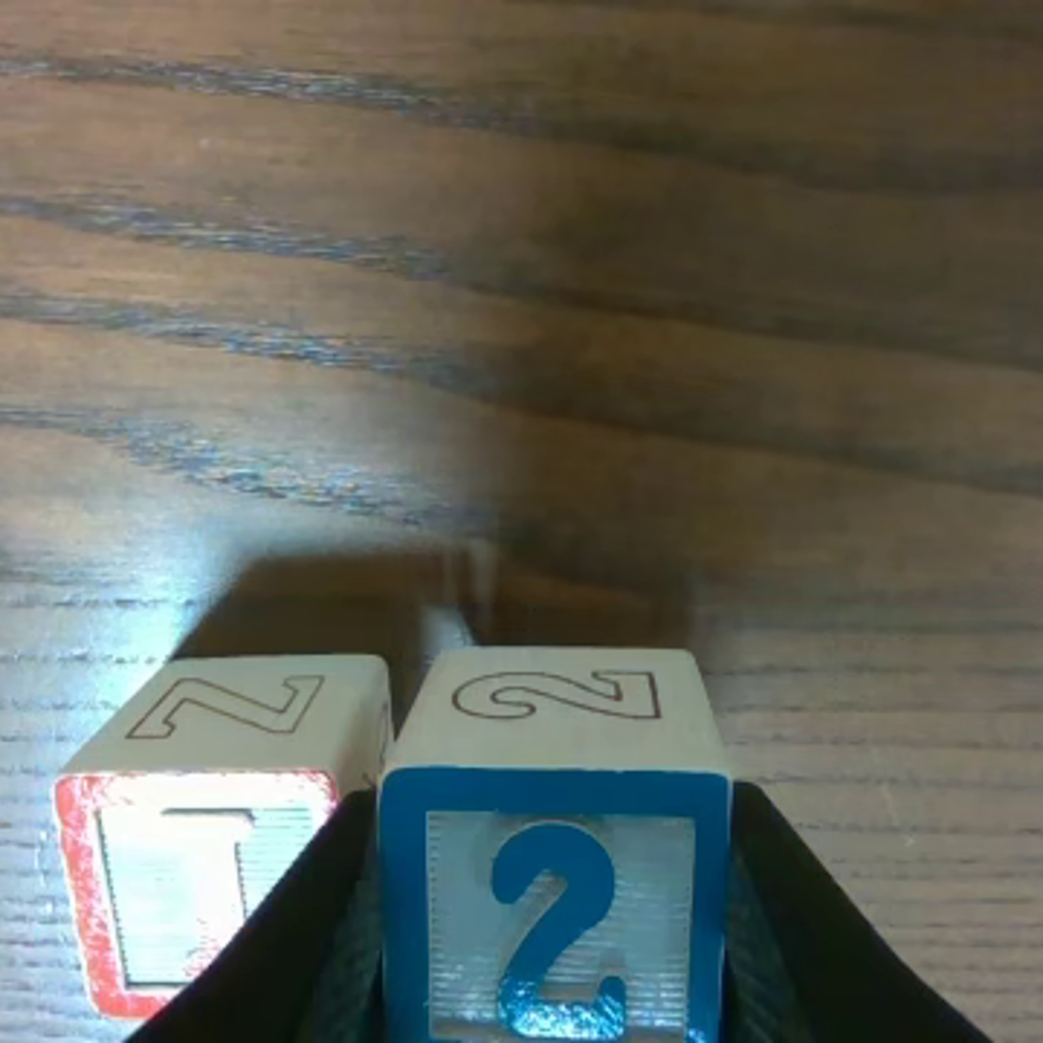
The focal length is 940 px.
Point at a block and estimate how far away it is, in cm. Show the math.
Location: (554, 798)
Opposite edges: (380, 845), (728, 845)
Span in the image = 728 - 380 = 348 px
Real span ~ 2.8 cm
Depth = focal length * real span / span in the image = 940 * 2.8 / 348 = 7.6 cm
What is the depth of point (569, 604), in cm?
12.1
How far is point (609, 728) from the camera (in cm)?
8.3
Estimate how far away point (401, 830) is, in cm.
7.5
